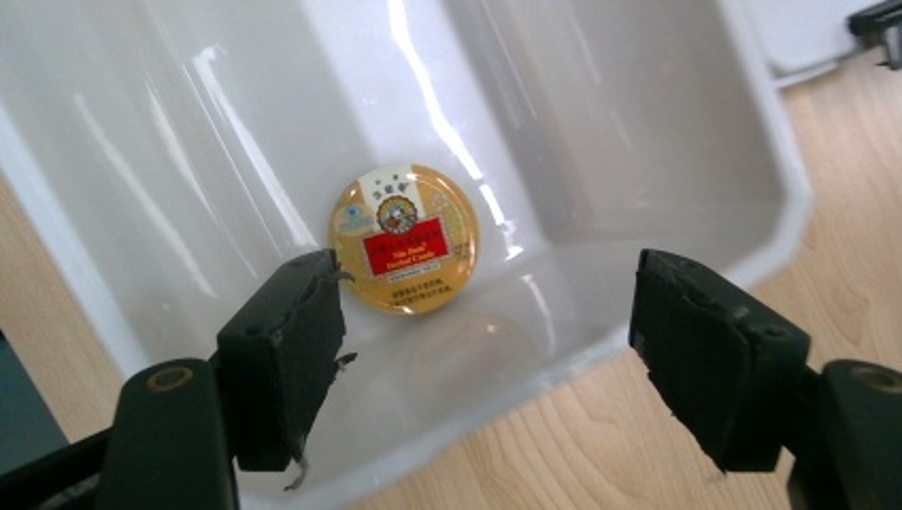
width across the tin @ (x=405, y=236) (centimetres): 7
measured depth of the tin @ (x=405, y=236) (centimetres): 22
